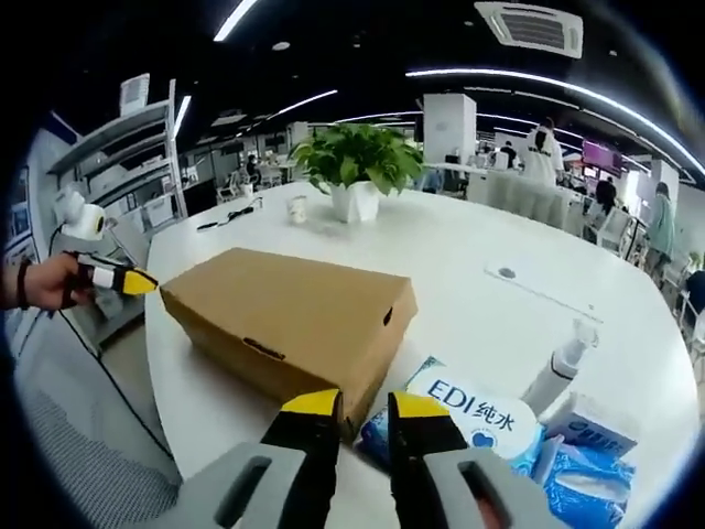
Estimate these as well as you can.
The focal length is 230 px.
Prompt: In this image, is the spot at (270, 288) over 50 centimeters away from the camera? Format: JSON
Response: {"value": false}

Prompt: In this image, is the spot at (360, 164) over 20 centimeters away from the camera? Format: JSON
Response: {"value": true}

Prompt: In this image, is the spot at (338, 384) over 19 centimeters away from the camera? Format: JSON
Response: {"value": false}

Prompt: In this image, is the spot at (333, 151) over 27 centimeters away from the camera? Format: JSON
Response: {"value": true}

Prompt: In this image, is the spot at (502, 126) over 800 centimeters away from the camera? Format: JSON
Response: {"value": false}

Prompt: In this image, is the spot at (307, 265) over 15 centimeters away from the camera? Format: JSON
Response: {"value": true}

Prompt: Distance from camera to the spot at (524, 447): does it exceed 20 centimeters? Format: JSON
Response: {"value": false}

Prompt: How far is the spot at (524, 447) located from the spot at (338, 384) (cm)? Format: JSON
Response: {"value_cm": 13.8}

